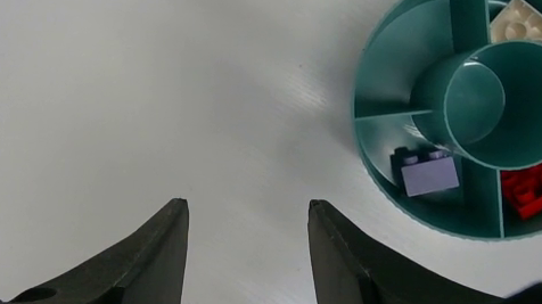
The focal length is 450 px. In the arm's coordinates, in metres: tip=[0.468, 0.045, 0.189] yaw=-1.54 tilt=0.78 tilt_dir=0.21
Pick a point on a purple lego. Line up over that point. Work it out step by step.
Purple lego: pixel (429, 172)
Going straight down, the gripper lands at: (295, 150)
Gap right in the image ≈ 0.088 m
Gap up in the image ≈ -0.007 m
Image right, in the arm's axes = (cos(yaw), sin(yaw)) = (cos(-1.54), sin(-1.54)) = (0.031, -1.000)
Image up, in the arm's axes = (-sin(yaw), cos(yaw)) = (1.000, 0.031)
Move = gap right × image right + gap up × image up = 0.088 × (0.031, -1.000) + (-0.007) × (1.000, 0.031) = (-0.004, -0.088) m
Goal = tip + move = (0.468, 0.045) + (-0.004, -0.088) = (0.464, -0.043) m
Length of the move = √((-0.004)² + (-0.088)²) = 0.088 m
Lined up before the move (within 0.02 m)? 0.088 ≥ 0.02, so no
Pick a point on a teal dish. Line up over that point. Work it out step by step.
Teal dish: pixel (401, 54)
Going straight down, the gripper lands at: (295, 150)
Gap right in the image ≈ 0.074 m
Gap up in the image ≈ 0.070 m
Image right, in the arm's axes = (cos(yaw), sin(yaw)) = (cos(-1.54), sin(-1.54)) = (0.031, -1.000)
Image up, in the arm's axes = (-sin(yaw), cos(yaw)) = (1.000, 0.031)
Move = gap right × image right + gap up × image up = 0.074 × (0.031, -1.000) + 0.070 × (1.000, 0.031) = (0.072, -0.072) m
Goal = tip + move = (0.468, 0.045) + (0.072, -0.072) = (0.540, -0.027) m
Length of the move = √(0.072² + (-0.072)²) = 0.102 m
Lined up before the move (within 0.02 m)? 0.102 ≥ 0.02, so no
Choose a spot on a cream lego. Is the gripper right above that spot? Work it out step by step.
Cream lego: pixel (531, 26)
Going straight down, the gripper lands at: (295, 150)
Gap right in the image ≈ 0.148 m
Gap up in the image ≈ 0.082 m
Image right, in the arm's axes = (cos(yaw), sin(yaw)) = (cos(-1.54), sin(-1.54)) = (0.031, -1.000)
Image up, in the arm's axes = (-sin(yaw), cos(yaw)) = (1.000, 0.031)
Move = gap right × image right + gap up × image up = 0.148 × (0.031, -1.000) + 0.082 × (1.000, 0.031) = (0.087, -0.145) m
Goal = tip + move = (0.468, 0.045) + (0.087, -0.145) = (0.555, -0.100) m
Length of the move = √(0.087² + (-0.145)²) = 0.169 m
Lined up (within 0.02 m)? 0.169 ≥ 0.02, so no
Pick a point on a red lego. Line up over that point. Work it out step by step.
Red lego: pixel (538, 189)
Going straight down, the gripper lands at: (295, 150)
Gap right in the image ≈ 0.142 m
Gap up in the image ≈ -0.012 m
Image right, in the arm's axes = (cos(yaw), sin(yaw)) = (cos(-1.54), sin(-1.54)) = (0.031, -1.000)
Image up, in the arm's axes = (-sin(yaw), cos(yaw)) = (1.000, 0.031)
Move = gap right × image right + gap up × image up = 0.142 × (0.031, -1.000) + (-0.012) × (1.000, 0.031) = (-0.008, -0.142) m
Goal = tip + move = (0.468, 0.045) + (-0.008, -0.142) = (0.460, -0.097) m
Length of the move = √((-0.008)² + (-0.142)²) = 0.142 m
Lined up before the move (within 0.02 m)? 0.142 ≥ 0.02, so no
